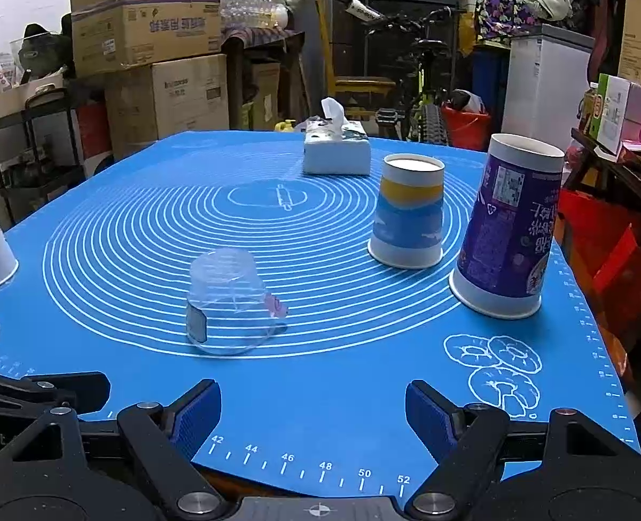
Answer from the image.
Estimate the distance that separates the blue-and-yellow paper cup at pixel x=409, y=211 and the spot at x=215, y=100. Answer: About 124.5 centimeters.
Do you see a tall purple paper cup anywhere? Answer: Yep.
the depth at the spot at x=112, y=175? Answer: About 58.6 centimeters.
